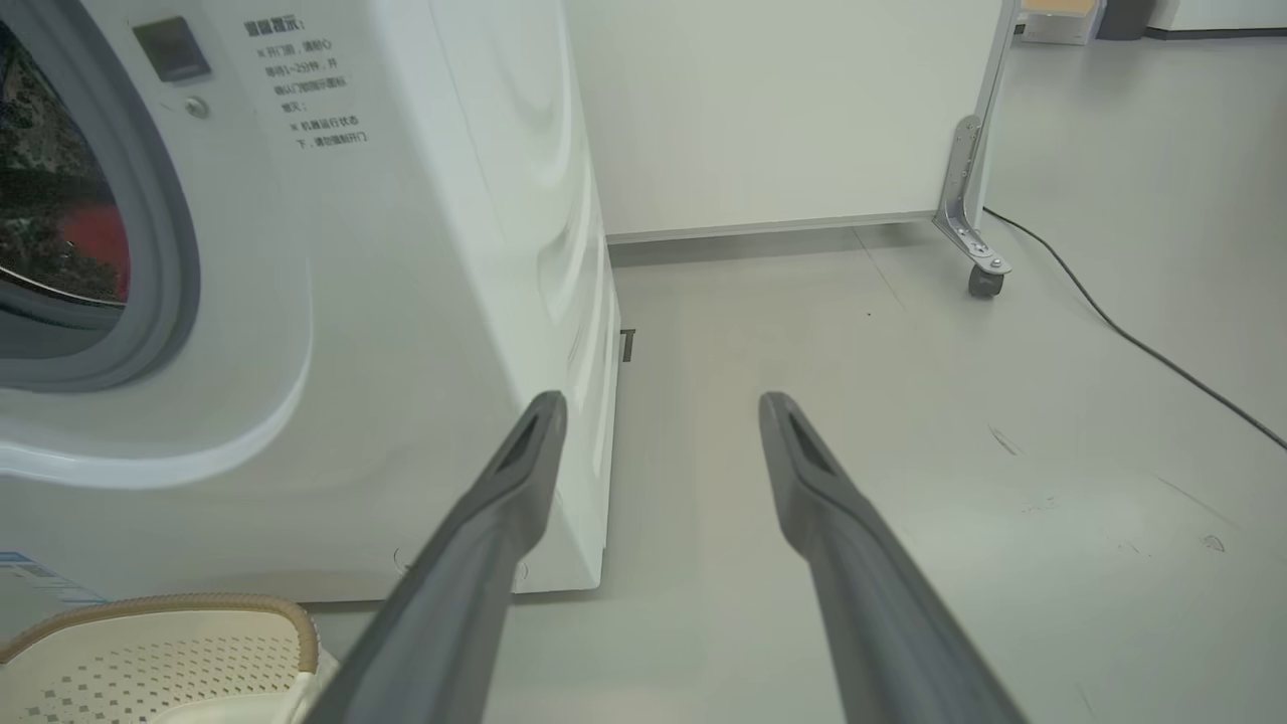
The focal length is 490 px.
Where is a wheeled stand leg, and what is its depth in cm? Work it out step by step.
Pixel: (989, 269)
Edges: (952, 147), (983, 296)
Size in the image = sqrt((983 - 952)^2 + (296 - 147)^2) = 152 px
Real size ≈ 24.2 cm
Distance = focal length * real size / size in the image = 490 * 24.2 / 152 = 78.0 cm
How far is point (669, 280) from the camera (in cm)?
91.1
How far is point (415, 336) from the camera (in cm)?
25.5
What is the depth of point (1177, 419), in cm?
53.1
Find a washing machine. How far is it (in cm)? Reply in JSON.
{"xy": [306, 273], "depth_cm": 23.4}
